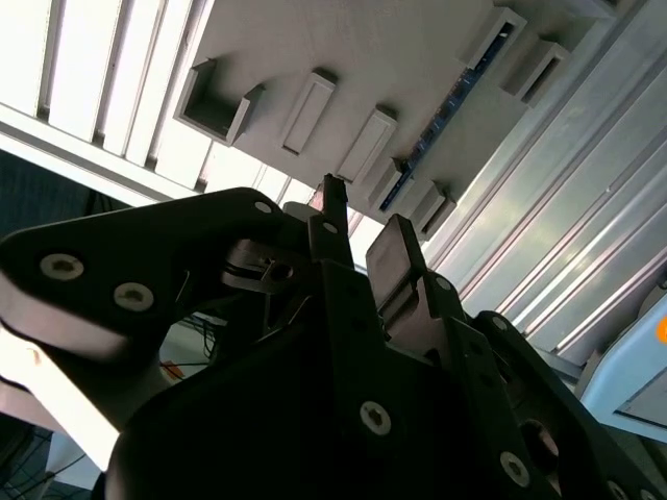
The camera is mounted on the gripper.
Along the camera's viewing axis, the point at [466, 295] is 364 mm out.
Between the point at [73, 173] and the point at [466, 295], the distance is 337 mm.
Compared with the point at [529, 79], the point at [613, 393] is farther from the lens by 120 mm.
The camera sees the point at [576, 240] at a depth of 331 mm.
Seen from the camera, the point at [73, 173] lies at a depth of 316 mm.
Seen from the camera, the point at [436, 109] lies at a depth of 276 mm.
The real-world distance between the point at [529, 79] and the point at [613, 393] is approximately 292 mm.
